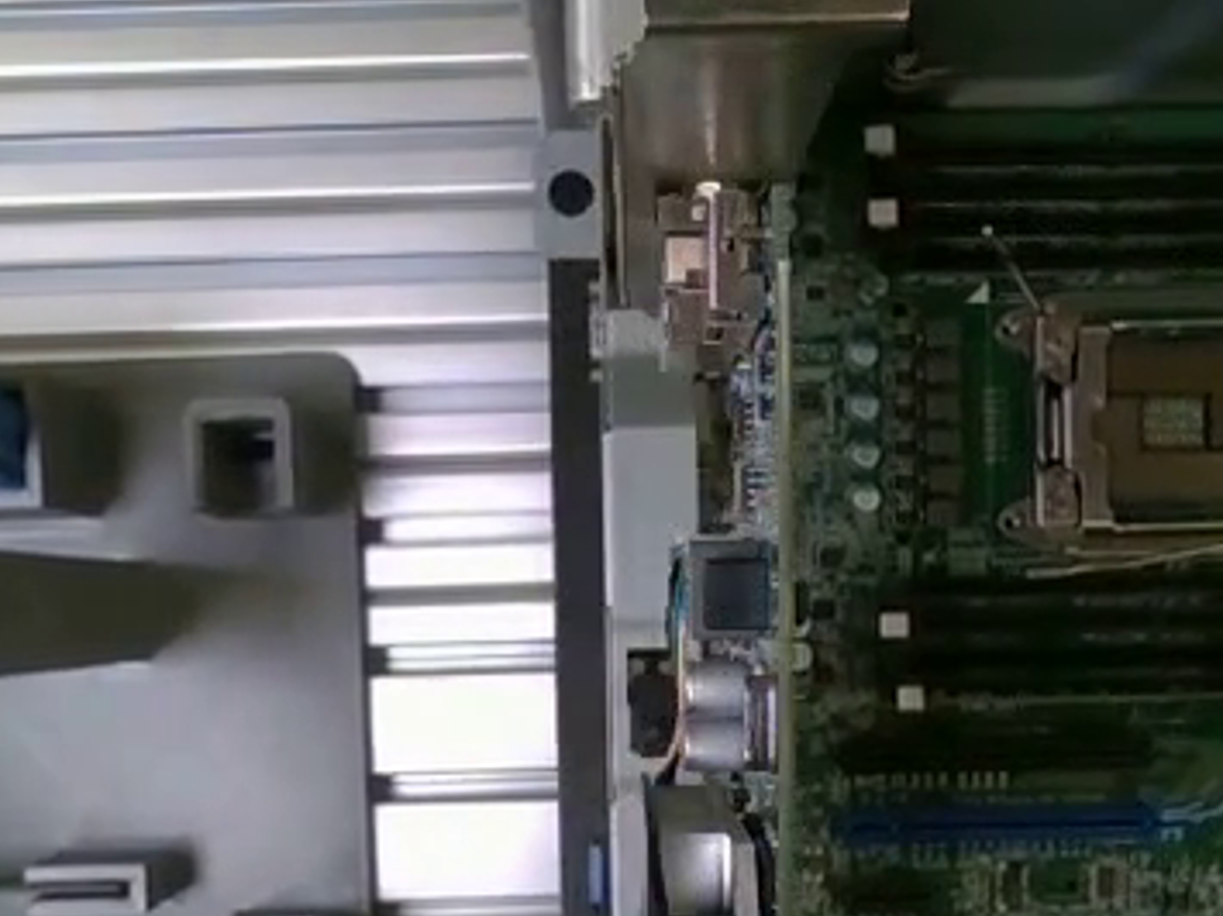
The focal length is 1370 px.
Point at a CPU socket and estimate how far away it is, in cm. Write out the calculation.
Location: (1176, 401)
Endpoints: (1171, 297), (1171, 545)
Span in the image = 545 − 297 = 248 px
Real span ≈ 7.2 cm
Depth = focal length × real span ÷ span in the image = 1370 × 7.2 ÷ 248 = 39.8 cm
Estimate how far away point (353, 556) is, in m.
0.41
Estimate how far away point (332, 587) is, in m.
0.41
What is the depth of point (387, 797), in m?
0.42
